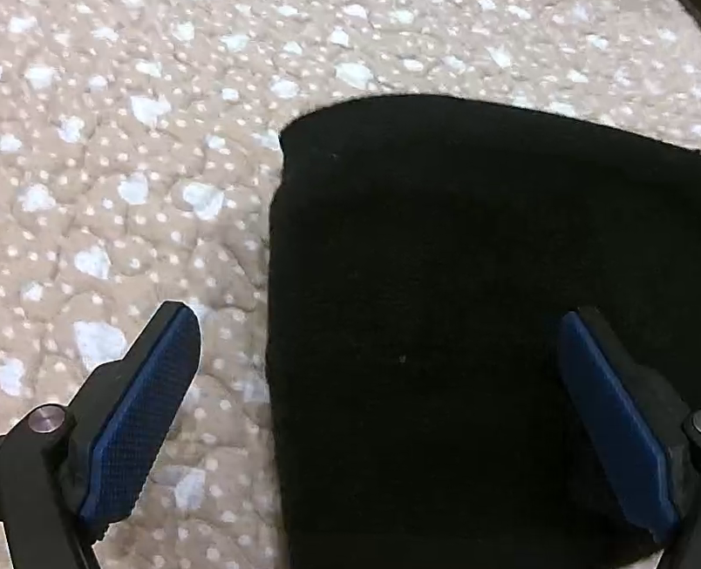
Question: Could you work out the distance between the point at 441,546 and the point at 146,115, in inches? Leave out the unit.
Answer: 7.1

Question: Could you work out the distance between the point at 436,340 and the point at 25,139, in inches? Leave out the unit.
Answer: 6.6

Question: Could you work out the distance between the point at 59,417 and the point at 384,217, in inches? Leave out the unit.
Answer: 3.7

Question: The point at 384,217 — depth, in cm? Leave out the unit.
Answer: 14.0

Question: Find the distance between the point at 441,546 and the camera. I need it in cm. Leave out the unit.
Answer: 11.1

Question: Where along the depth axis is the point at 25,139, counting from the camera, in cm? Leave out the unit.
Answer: 17.6

